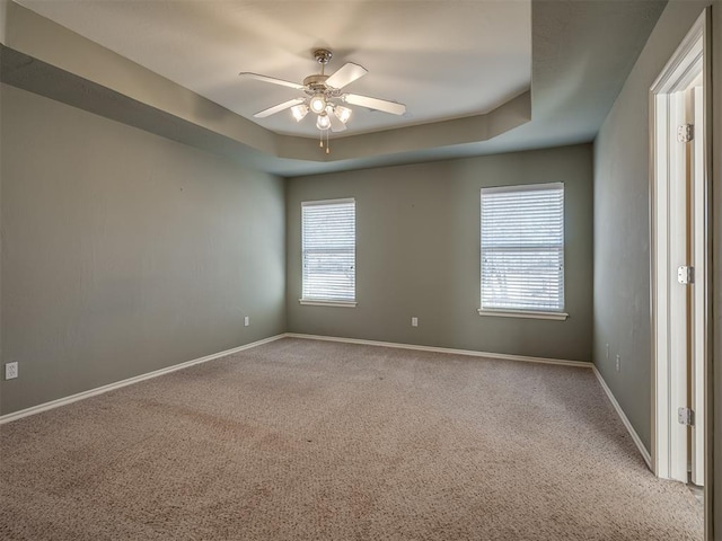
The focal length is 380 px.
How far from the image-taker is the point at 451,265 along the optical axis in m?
4.88

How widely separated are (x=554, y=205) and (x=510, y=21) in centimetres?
247

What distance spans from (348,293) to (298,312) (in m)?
0.93

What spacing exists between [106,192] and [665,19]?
168 inches

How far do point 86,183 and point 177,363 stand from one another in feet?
6.76

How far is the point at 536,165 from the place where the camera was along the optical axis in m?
4.44

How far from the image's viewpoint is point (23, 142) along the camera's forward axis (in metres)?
2.91

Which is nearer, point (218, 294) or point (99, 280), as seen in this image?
point (99, 280)

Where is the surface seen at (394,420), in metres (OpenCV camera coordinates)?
(0.25, 1.13, 2.82)

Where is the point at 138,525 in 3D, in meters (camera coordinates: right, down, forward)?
(-1.01, 1.16, 1.70)

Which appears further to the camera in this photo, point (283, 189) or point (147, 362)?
point (283, 189)

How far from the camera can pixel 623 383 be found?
2.78 m

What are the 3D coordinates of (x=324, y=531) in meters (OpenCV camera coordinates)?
(-0.16, 1.16, 1.66)

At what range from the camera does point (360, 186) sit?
541cm

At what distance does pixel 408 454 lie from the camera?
7.63 ft

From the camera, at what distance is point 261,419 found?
9.34 ft

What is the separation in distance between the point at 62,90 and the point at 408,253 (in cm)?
388

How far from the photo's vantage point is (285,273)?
6008mm

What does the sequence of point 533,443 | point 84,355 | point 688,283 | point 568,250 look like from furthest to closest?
point 568,250, point 84,355, point 533,443, point 688,283

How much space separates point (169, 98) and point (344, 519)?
351 centimetres

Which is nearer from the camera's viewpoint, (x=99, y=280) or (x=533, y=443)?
(x=533, y=443)

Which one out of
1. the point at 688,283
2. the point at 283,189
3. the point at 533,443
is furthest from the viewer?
the point at 283,189

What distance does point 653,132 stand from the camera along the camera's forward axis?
2055 millimetres
